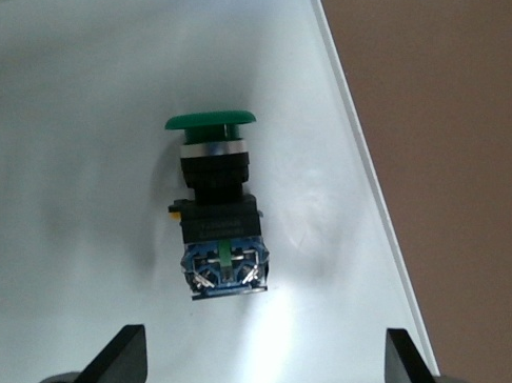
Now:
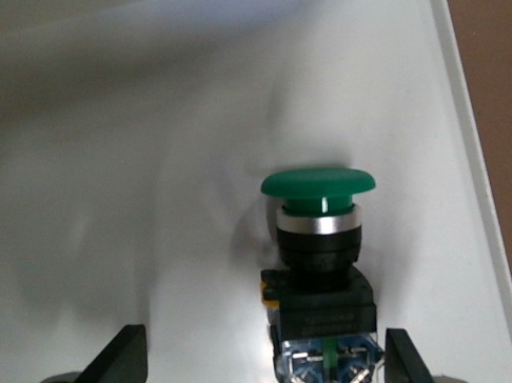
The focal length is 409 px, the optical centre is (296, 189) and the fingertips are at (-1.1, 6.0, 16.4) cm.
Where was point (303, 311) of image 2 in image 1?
[199, 219]
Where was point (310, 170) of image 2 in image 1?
[207, 112]
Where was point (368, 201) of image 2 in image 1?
[257, 136]
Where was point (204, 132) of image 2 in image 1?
[124, 90]
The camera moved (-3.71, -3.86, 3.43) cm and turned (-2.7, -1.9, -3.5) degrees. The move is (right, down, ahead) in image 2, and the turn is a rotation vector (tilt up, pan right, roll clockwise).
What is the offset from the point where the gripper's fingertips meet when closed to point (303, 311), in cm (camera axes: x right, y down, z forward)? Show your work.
In image 1: (199, 219)
Lens distortion: small
Corrected for the turn = (199, 219) rotated by (2.7, 1.9, 3.5) degrees = (212, 194)
Parallax in y = 194 - 311 = -117 px
Pixels from centre = 194 - 189 = 5 px
Depth = (focal length × move down - pixels from centre × move ahead) / parallax = (409 × (-3.86) - 5 × 3.43) / (-117) = (-1578.74 - 17.15) / (-117) = -1595.89 / (-117) = 13.6 cm
Right of the camera = (x - centre x) × depth / focal length = (303 - 296) × 13.6 / 409 = 0.2 cm
Down from the camera = (y - centre y) × depth / focal length = (311 - 189) × 13.6 / 409 = 4.1 cm
From the fingertips = (right, down, depth) - fingertips = (0.2, 4.1, 13.6) - (-1.1, 6.0, 16.4) = (1.3, -1.9, -2.8) cm
Would closing now pinch that exact spot? no
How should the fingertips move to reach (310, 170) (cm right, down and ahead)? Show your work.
In image 1: (207, 112)
Lens distortion: small
Corrected for the turn = (207, 112) rotated by (2.7, 1.9, 3.5) degrees = (226, 88)
Parallax in x = 226 - 310 = -84 px
Pixels from centre = 226 - 296 = -70 px
Depth = (focal length × move right - pixels from centre × move ahead) / parallax = (409 × (-3.71) - (-70) × 3.43) / (-84) = (-1517.39 - (-240.1)) / (-84) = -1277.29 / (-84) = 15.2 cm
Right of the camera = (x - centre x) × depth / focal length = (310 - 296) × 15.2 / 409 = 0.5 cm
Down from the camera = (y - centre y) × depth / focal length = (170 - 189) × 15.2 / 409 = -0.7 cm
From the fingertips = (right, down, depth) - fingertips = (0.5, -0.7, 15.2) - (-1.1, 6.0, 16.4) = (1.6, -6.7, -1.2) cm
Would closing now pinch that exact spot? no
